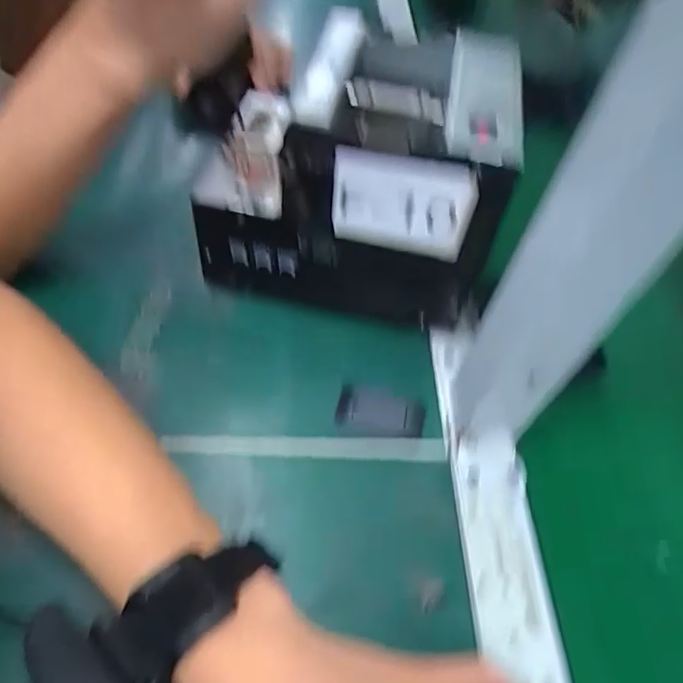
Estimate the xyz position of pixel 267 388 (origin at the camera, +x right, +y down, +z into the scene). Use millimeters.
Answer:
(-53, 33, 382)

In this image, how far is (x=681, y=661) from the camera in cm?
54.1

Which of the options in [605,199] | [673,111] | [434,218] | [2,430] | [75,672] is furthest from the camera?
[434,218]

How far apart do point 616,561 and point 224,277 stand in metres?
0.508

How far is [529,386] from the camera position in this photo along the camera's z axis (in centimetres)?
29.2

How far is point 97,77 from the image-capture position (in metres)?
0.300

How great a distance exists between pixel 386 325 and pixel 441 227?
96 millimetres

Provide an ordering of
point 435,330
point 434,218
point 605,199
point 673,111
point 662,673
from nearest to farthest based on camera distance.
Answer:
point 673,111, point 605,199, point 434,218, point 435,330, point 662,673

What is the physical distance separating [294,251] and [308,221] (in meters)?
0.025

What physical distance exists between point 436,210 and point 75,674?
273 millimetres

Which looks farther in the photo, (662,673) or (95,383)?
(662,673)

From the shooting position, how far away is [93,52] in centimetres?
29.0

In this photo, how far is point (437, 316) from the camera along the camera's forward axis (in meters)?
0.375

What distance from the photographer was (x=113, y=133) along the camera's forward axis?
1.061 ft

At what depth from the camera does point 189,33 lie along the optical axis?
31.1cm

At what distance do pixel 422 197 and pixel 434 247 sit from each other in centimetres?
3.6

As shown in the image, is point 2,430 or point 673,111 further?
point 2,430

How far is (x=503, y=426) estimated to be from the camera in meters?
0.322

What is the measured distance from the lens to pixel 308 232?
334mm

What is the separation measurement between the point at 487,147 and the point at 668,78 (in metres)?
0.116

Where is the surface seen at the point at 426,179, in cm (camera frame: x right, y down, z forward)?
(4.4, -8.4, 28.1)

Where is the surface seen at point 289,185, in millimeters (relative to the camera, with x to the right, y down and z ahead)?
(-30, -91, 313)

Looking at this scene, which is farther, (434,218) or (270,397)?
(270,397)
